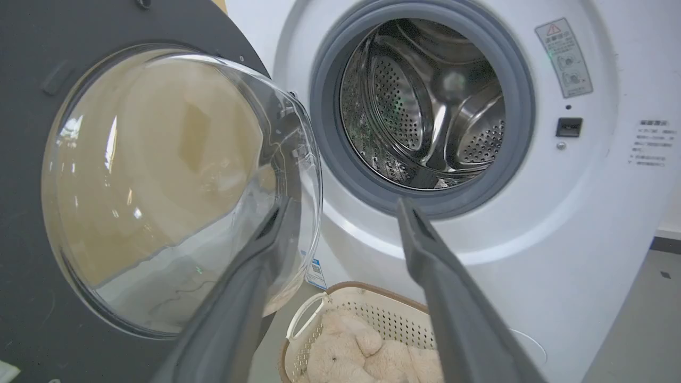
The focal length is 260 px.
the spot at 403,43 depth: 68.9 centimeters.
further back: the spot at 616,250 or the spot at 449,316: The spot at 616,250.
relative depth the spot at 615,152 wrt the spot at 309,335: -26.0 centimeters.
